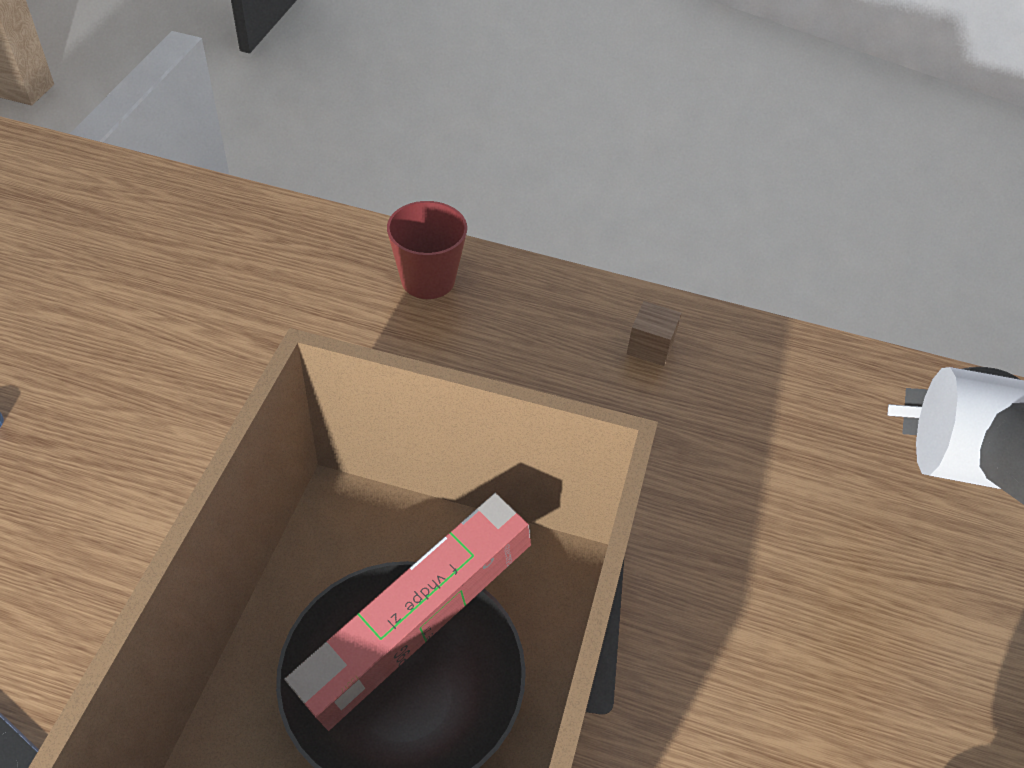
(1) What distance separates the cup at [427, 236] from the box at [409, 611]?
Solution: About 470 millimetres
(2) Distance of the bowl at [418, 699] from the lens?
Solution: About 797 millimetres
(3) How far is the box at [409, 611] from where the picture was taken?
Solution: About 755 millimetres
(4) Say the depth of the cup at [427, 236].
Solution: About 1094 millimetres
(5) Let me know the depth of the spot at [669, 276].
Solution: About 2252 millimetres
